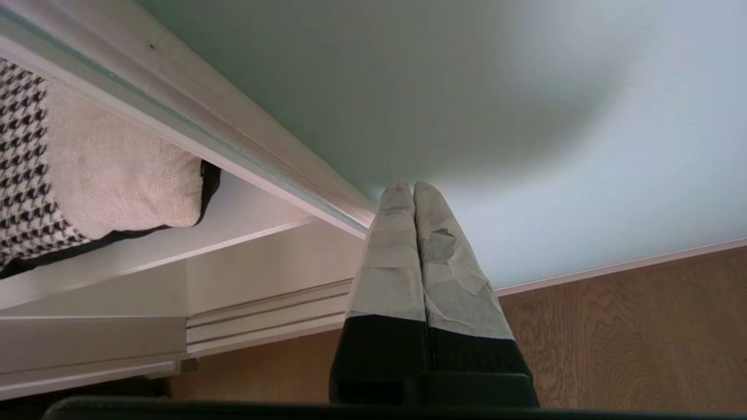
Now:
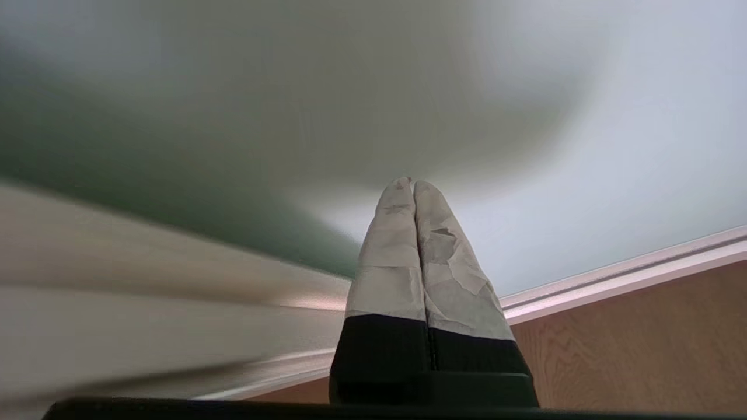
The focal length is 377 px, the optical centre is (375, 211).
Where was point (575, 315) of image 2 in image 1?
[619, 279]
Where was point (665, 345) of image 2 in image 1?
[707, 313]
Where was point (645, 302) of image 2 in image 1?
[691, 271]
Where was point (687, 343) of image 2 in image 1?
[730, 312]
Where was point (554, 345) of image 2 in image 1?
[596, 306]
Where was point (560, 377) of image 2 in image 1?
[599, 337]
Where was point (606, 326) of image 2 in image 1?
[649, 291]
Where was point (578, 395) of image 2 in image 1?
[616, 354]
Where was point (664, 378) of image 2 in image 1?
[703, 344]
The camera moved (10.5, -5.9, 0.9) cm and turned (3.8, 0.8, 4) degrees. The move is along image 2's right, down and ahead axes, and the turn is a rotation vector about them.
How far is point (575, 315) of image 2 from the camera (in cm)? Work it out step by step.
In image 1: (619, 279)
Lens distortion: small
Corrected for the turn = (619, 279) rotated by (-3.8, -0.8, -4) degrees = (620, 287)
Disparity in x = 620 - 575 = 45 px
Pixels from centre = 620 - 375 = 245 px
Depth = (focal length * move right - pixels from centre * move ahead) / disparity = (377 * 10.5 - 245 * 0.9) / 45 = (3958.5 - 220.5) / 45 = 3738 / 45 = 83.1 cm
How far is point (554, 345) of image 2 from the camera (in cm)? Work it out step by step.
In image 1: (596, 306)
Lens distortion: small
Corrected for the turn = (596, 306) rotated by (-3.8, -0.8, -4) degrees = (600, 316)
Disparity in x = 600 - 554 = 46 px
Pixels from centre = 600 - 375 = 225 px
Depth = (focal length * move right - pixels from centre * move ahead) / disparity = (377 * 10.5 - 225 * 0.9) / 46 = (3958.5 - 202.5) / 46 = 3756 / 46 = 81.7 cm
